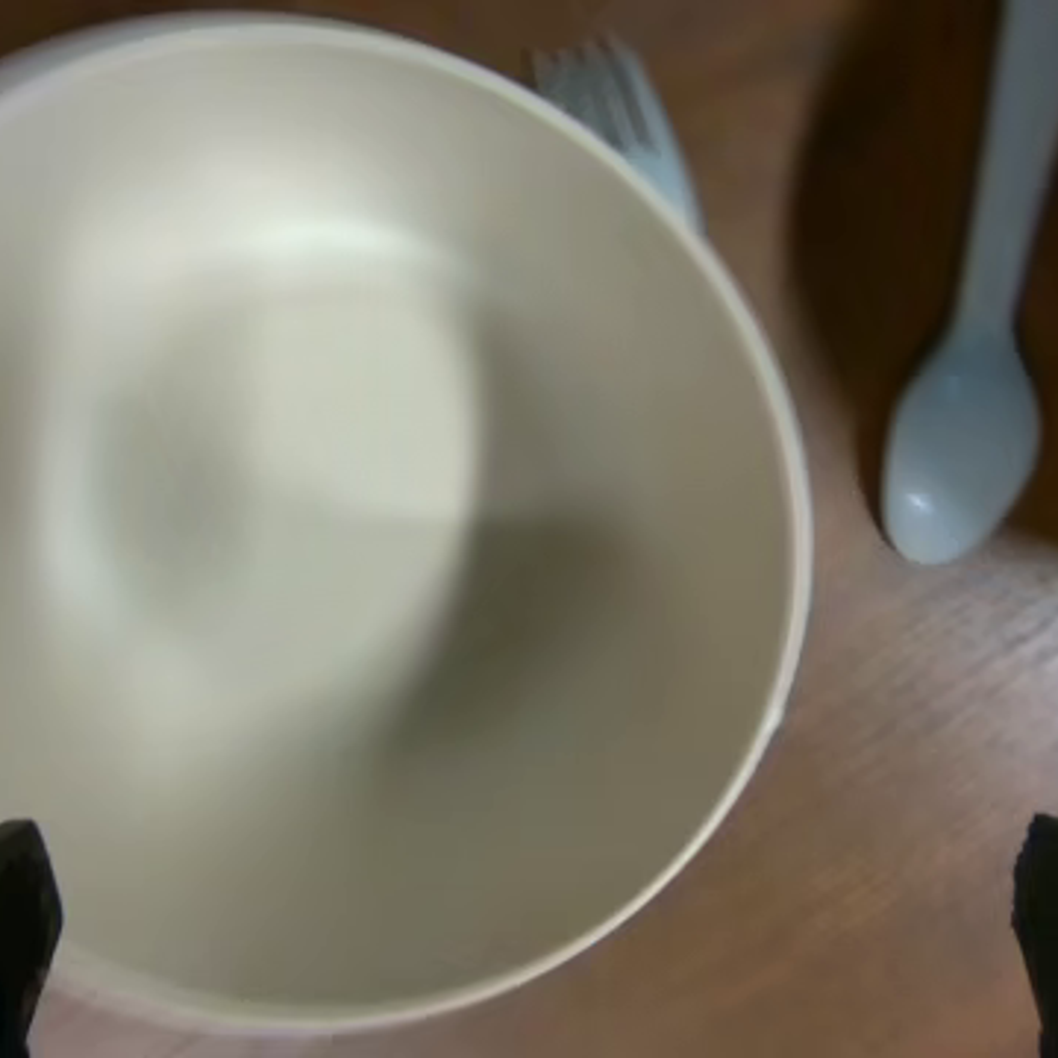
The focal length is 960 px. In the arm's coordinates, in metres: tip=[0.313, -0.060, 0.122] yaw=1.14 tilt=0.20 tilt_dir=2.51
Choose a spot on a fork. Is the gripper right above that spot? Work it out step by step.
Fork: at (589, 77)
Spot straight below the gripper: (492, 546)
Error right in the image ~ 0.020 m
Error up in the image ~ 0.102 m
Image right, in the arm's axes = (cos(yaw), sin(yaw)) = (cos(1.14), sin(1.14)) = (0.418, 0.909)
Image up, in the arm's axes = (-sin(yaw), cos(yaw)) = (-0.909, 0.418)
Move = error right * image right + error up * image up = 0.020 * (0.418, 0.909) + 0.102 * (-0.909, 0.418) = (-0.084, 0.061) m
Goal = tip + move = (0.313, -0.060) + (-0.084, 0.061) = (0.229, 0.001) m
Length of the move = sqrt((-0.084)**2 + 0.061**2) = 0.104 m
Lined up (within 0.02 m)? 0.104 >= 0.02, so no
